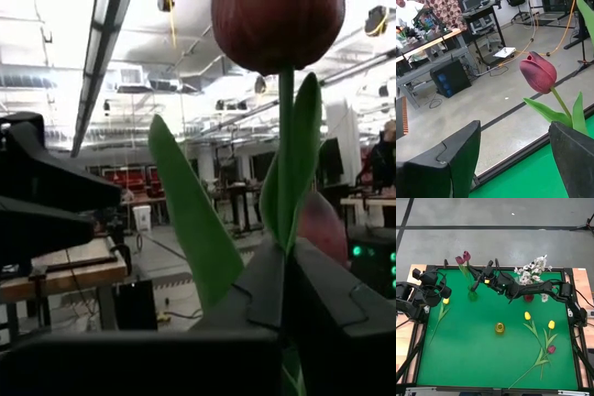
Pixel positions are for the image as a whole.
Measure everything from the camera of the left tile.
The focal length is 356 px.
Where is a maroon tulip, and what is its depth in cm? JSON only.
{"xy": [277, 27], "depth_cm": 9.3}
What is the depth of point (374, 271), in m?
3.140
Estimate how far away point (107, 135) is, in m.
5.372
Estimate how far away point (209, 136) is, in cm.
537.6
